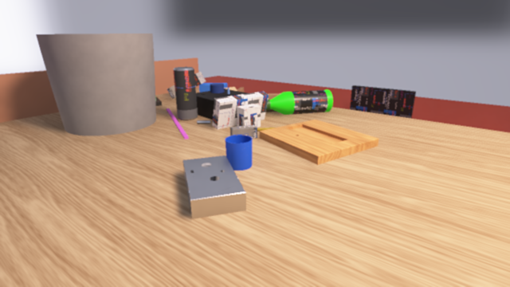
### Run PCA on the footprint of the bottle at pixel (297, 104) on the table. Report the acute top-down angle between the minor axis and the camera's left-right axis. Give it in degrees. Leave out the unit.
77

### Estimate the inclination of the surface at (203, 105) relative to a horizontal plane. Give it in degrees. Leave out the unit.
90

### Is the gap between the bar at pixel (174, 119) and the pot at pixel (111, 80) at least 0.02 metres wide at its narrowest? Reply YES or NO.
YES

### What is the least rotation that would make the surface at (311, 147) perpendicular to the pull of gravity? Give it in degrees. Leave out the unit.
1

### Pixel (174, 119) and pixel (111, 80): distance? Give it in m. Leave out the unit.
0.19

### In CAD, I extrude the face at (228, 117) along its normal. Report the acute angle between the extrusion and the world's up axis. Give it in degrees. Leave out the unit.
76

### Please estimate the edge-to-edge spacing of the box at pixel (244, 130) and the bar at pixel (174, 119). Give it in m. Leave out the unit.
0.09

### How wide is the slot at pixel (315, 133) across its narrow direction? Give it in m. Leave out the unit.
0.05

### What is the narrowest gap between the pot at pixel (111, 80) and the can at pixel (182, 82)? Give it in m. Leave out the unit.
0.05

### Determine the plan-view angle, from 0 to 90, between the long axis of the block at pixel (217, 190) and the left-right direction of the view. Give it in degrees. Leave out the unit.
74

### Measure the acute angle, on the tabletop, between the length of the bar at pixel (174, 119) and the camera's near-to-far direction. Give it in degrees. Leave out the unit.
22

